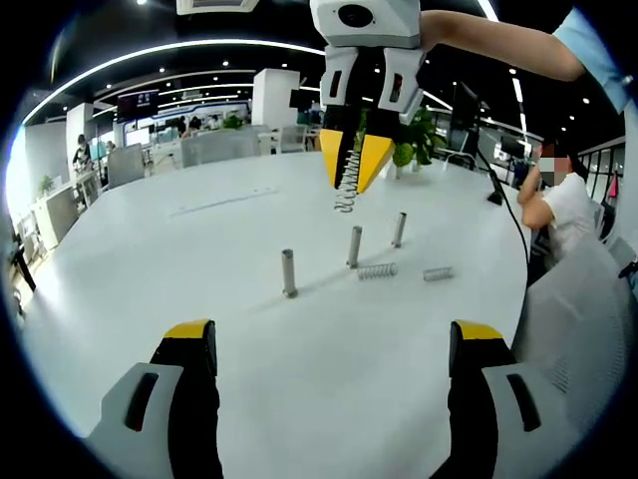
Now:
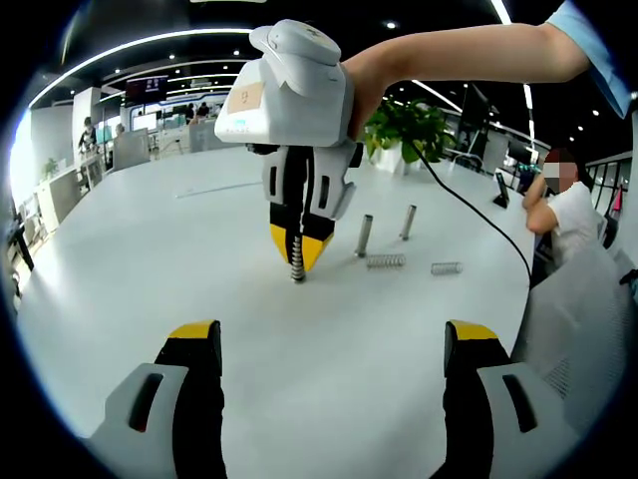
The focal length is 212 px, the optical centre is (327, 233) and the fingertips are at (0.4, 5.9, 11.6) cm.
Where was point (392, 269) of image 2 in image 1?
[384, 279]
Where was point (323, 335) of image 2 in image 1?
[318, 348]
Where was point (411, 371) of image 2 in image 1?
[409, 379]
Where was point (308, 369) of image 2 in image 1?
[306, 381]
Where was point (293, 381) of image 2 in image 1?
[293, 392]
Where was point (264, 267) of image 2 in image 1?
[261, 283]
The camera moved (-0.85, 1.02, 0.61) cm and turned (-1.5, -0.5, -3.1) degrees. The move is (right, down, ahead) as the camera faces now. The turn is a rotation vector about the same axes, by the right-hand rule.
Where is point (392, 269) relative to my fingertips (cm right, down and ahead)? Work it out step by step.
Same point in image 1: (384, 279)
Lens distortion: small
Without the rotation = (384, 279) rotated by (1.5, 0.5, 3.1) degrees = (383, 276)
Disparity in x = 383 - 392 = -9 px, too small to triangulate
Estimated depth ≈ 26.0 cm
Right of the camera ≈ 8.3 cm
Down from the camera ≈ 4.7 cm
From the fingertips = (right, down, depth) - fingertips = (8.3, 4.7, 26.0) - (0.4, 5.9, 11.6) = (7.9, -1.2, 14.4) cm
Between the fingers? no
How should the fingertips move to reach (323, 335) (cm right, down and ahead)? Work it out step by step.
Same point in image 1: (318, 348)
Lens distortion: too large to triangulate
Estimated depth ≈ 17.1 cm
Right of the camera ≈ -0.4 cm
Down from the camera ≈ 9.1 cm
From the fingertips = (right, down, depth) - fingertips = (-0.4, 9.1, 17.1) - (0.4, 5.9, 11.6) = (-0.8, 3.2, 5.5) cm
Between the fingers? no
